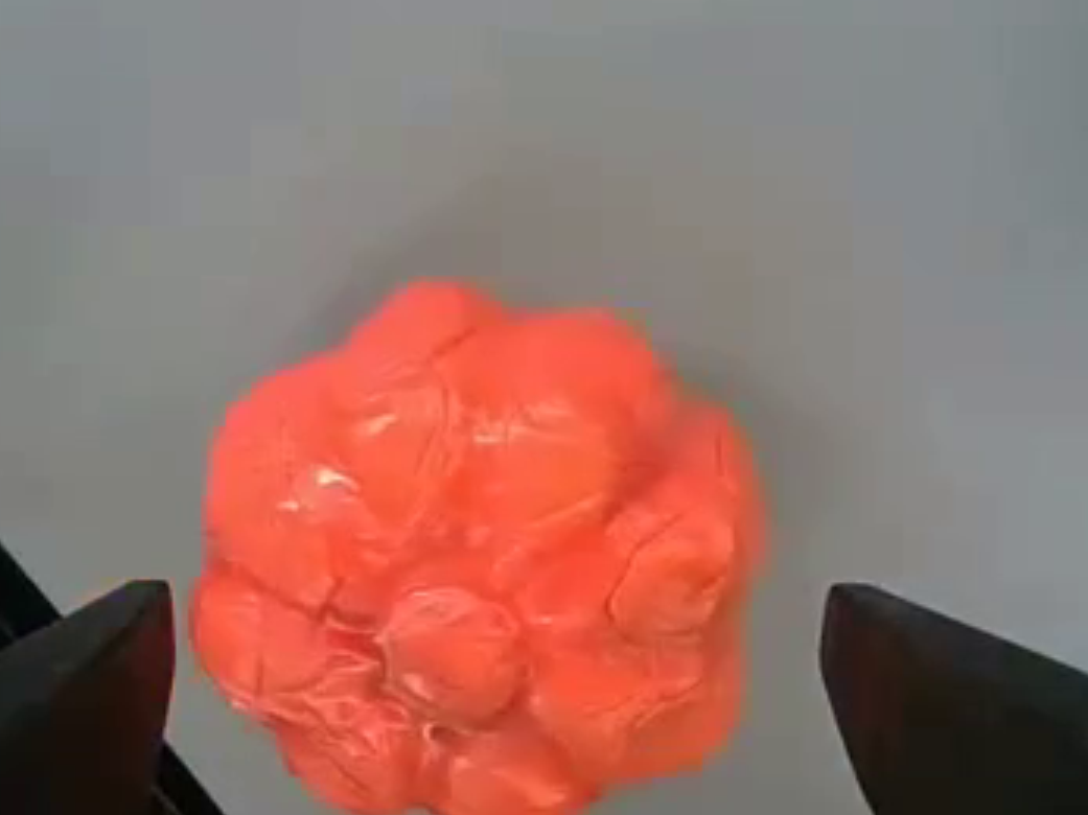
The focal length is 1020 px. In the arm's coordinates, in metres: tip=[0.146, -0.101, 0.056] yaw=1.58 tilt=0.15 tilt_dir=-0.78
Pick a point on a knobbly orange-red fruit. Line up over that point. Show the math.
Knobbly orange-red fruit: at (478, 565)
Going straight down, the gripper lands at: (505, 598)
Error right in the image ≈ -0.003 m
Error up in the image ≈ 0.002 m
Image right, in the arm's axes = (cos(yaw), sin(yaw)) = (cos(1.58), sin(1.58)) = (-0.009, 1.000)
Image up, in the arm's axes = (-sin(yaw), cos(yaw)) = (-1.000, -0.009)
Move = error right * image right + error up * image up = -0.003 * (-0.009, 1.000) + 0.002 * (-1.000, -0.009) = (-0.002, -0.003) m
Target = tip + move = (0.146, -0.101) + (-0.002, -0.003) = (0.144, -0.104) m
Distance to move = sqrt((-0.002)^2 + (-0.003)^2) = 0.004 m
Already lined up (within 0.02 m)? 0.004 < 0.02, so yes
